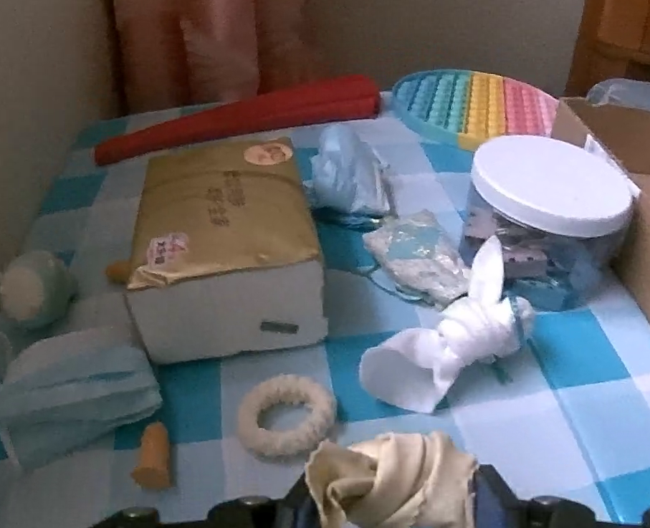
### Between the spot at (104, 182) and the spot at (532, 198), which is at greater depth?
the spot at (104, 182)

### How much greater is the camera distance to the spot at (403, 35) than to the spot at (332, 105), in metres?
0.658 m

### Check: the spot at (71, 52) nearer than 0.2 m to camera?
no

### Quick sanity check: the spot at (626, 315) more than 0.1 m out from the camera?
yes

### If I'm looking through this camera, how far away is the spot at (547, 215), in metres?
0.259 m

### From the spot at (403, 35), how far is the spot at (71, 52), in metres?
0.859 m

